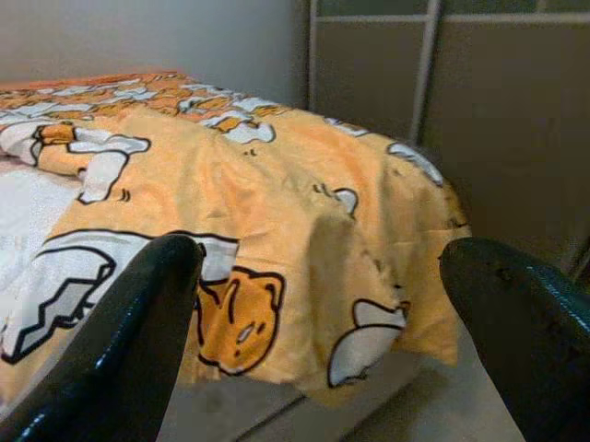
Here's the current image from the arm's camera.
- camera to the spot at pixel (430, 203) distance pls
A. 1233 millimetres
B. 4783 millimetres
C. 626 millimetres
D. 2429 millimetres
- C. 626 millimetres
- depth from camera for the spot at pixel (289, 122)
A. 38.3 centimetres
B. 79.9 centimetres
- B. 79.9 centimetres
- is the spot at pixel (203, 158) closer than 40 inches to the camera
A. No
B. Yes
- B. Yes
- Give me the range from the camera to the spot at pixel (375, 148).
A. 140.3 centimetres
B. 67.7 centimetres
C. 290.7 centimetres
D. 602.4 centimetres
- B. 67.7 centimetres
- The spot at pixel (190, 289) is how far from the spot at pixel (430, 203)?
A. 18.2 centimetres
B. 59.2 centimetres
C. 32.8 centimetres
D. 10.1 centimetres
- B. 59.2 centimetres
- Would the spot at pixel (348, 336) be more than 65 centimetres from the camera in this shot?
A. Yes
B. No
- B. No
